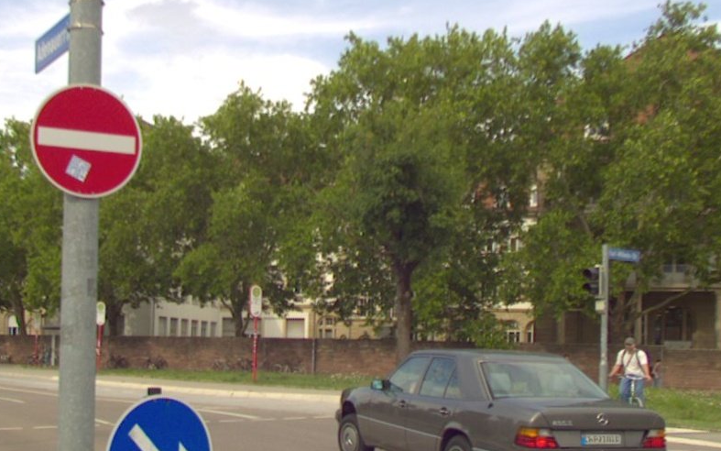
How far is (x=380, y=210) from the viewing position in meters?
31.0

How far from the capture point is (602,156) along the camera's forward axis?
51704 millimetres

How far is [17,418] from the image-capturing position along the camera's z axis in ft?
55.0

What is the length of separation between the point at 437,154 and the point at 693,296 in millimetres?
34724

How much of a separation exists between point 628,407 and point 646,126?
4431 centimetres

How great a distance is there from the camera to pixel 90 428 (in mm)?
15134

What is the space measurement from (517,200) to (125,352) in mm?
27198

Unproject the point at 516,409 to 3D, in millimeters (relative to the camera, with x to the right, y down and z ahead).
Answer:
(1322, 1541, 7947)

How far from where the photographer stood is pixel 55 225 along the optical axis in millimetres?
57690

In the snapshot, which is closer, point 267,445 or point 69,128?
point 69,128

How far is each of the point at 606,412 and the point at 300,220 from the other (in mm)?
44761

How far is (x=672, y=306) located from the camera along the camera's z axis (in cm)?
6003

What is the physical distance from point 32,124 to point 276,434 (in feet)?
35.3

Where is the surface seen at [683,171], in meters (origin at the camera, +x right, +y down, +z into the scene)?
(14.52, -2.23, 44.02)

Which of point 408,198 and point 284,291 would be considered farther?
point 284,291

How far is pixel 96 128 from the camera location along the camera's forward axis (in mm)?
4834

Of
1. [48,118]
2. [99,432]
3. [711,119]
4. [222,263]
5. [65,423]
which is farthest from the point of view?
[222,263]

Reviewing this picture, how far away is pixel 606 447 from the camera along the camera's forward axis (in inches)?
300

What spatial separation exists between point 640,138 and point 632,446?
47609 millimetres

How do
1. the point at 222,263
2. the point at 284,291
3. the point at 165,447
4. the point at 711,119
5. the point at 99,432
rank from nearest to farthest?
the point at 165,447, the point at 99,432, the point at 711,119, the point at 222,263, the point at 284,291

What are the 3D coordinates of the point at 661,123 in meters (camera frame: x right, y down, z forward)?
(13.23, -4.27, 43.14)

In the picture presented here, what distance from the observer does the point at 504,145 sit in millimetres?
52270

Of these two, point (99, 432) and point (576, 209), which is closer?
point (99, 432)
